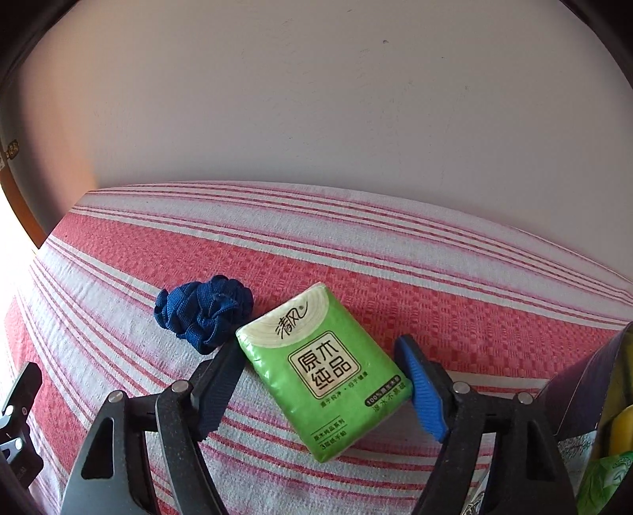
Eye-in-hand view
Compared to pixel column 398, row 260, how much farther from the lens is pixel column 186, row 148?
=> It's 0.078 meters farther away.
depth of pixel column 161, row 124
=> Depth: 0.238 meters.
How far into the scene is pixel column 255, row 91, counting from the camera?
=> Roughly 0.196 meters.
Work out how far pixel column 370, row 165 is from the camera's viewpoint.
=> 0.242 meters or so.
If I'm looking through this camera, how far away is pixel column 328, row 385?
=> About 0.094 meters from the camera.
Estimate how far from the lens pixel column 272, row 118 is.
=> Roughly 0.220 meters from the viewpoint.
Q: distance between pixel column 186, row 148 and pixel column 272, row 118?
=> approx 0.136 meters
